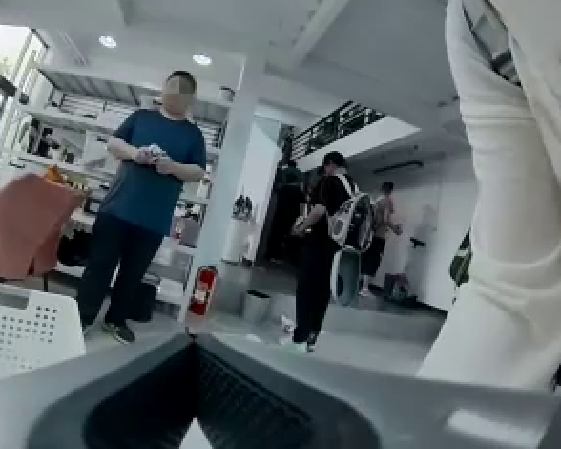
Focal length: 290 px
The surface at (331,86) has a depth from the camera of 319.1 cm.
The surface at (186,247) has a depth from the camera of 221.5 cm.
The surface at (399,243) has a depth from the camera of 539.1 cm.
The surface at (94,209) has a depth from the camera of 216.1 cm.
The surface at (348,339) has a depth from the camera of 326.2 cm.
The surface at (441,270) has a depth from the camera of 443.7 cm.
